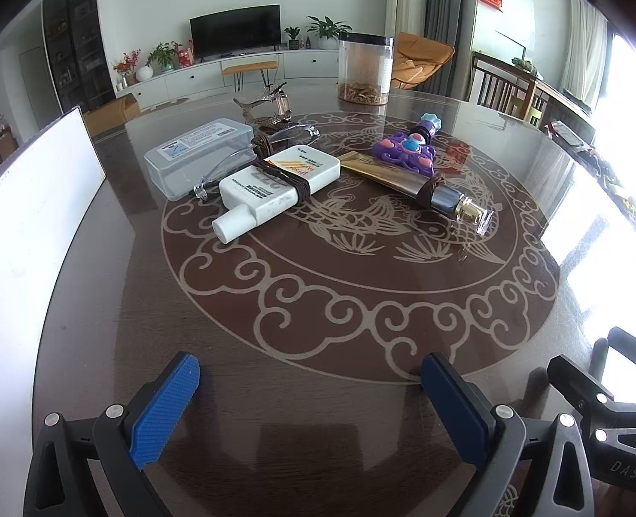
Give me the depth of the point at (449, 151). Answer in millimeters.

270 mm.

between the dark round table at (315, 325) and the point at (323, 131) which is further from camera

The point at (323, 131).

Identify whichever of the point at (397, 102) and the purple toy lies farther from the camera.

The point at (397, 102).

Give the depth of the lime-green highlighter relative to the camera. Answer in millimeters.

Not in this picture.

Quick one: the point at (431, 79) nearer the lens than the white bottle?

No.

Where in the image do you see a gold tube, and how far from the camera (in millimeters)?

(418, 185), 185 mm

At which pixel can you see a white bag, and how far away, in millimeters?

Can't see any white bag.

